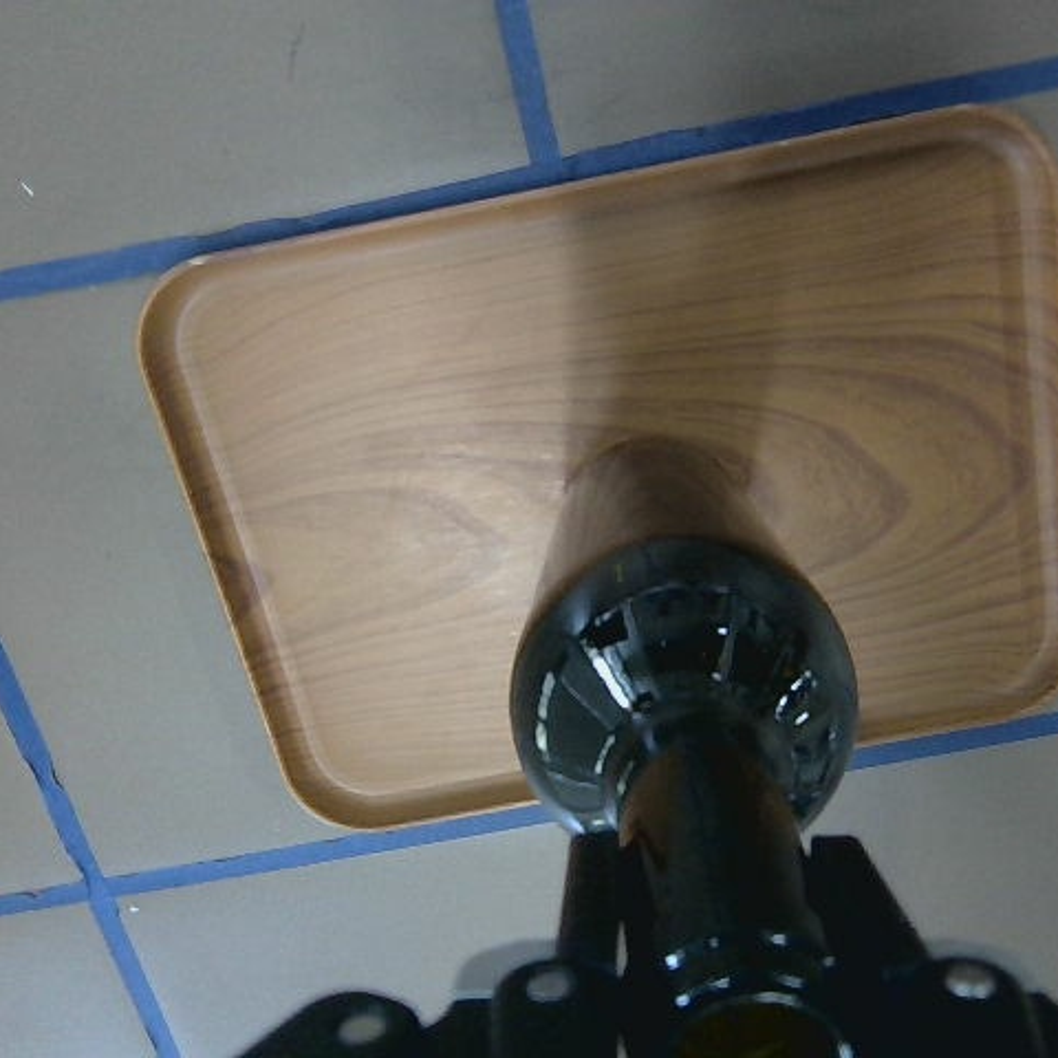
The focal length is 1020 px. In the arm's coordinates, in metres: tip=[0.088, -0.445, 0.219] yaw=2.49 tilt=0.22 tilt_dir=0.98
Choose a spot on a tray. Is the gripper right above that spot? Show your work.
Tray: pixel (832, 309)
Where the gripper would land: (664, 495)
Gap right in the image ~ 0.057 m
Gap up in the image ~ 0.066 m
Image right, in the arm's axes = (cos(yaw), sin(yaw)) = (cos(2.49), sin(2.49)) = (-0.795, 0.606)
Image up, in the arm's axes = (-sin(yaw), cos(yaw)) = (-0.606, -0.795)
Move = gap right * image right + gap up * image up = 0.057 * (-0.795, 0.606) + 0.066 * (-0.606, -0.795) = (-0.085, -0.018) m
Target = tip + move = (0.088, -0.445) + (-0.085, -0.018) = (0.003, -0.463) m
Distance to move = sqrt((-0.085)**2 + (-0.018)**2) = 0.087 m
Lined up (within 0.02 m)? 0.087 >= 0.02, so no
